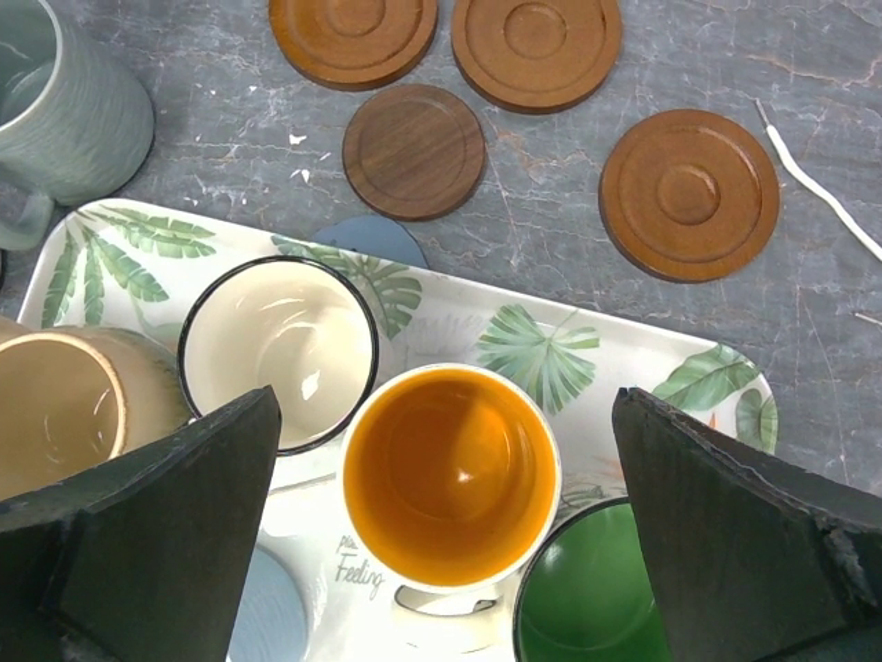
Are your fingers closer to the cream cup at column 280, row 327 or the green-inside cup at column 585, row 613?
=> cream cup
From the tips of the fingers, how far is it to the orange-inside cup at column 451, row 475? Report lengths in cm. No need to be exact.
=> 20
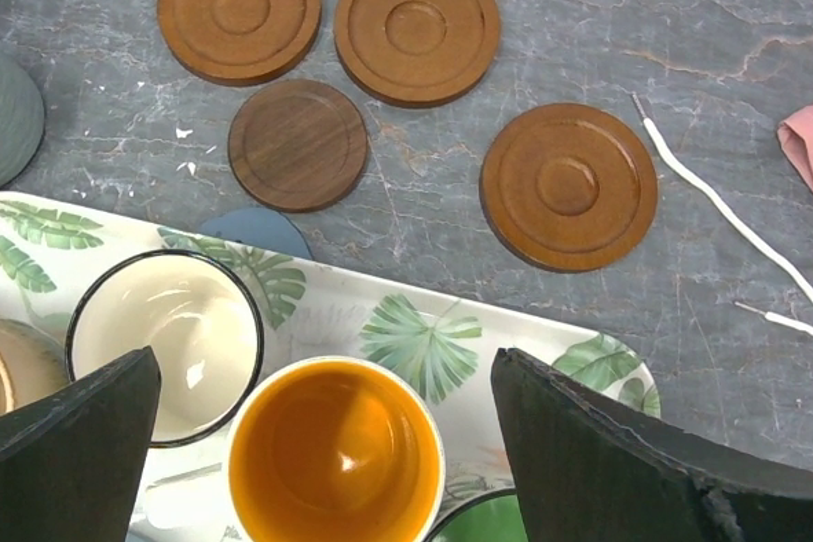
Are your fingers closer to the amber ridged wooden round coaster at column 237, row 6 or the orange-inside mug?
=> orange-inside mug
From the tips of the fingers, how far is it to the large brown coaster at column 297, row 136? Report lengths in cm. No need to be exact.
=> 26
